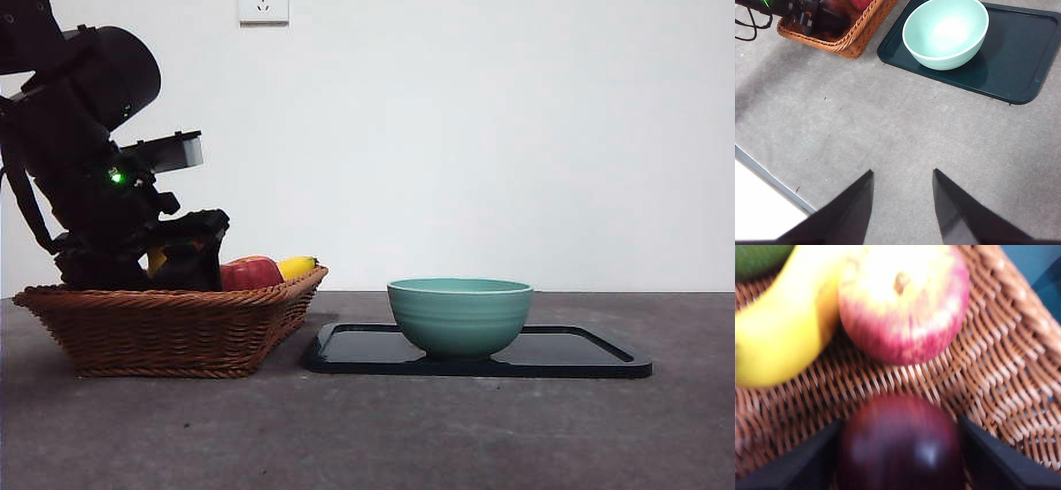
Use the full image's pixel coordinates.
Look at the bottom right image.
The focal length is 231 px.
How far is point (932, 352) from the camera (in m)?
0.111
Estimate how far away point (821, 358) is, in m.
0.157
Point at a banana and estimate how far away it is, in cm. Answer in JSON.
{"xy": [786, 332], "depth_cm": 10.5}
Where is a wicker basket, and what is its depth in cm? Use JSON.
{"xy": [1000, 362], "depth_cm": 13.7}
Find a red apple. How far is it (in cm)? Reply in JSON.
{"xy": [903, 302], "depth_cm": 10.3}
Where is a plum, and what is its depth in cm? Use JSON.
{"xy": [901, 444], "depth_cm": 8.5}
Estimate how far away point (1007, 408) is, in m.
0.142
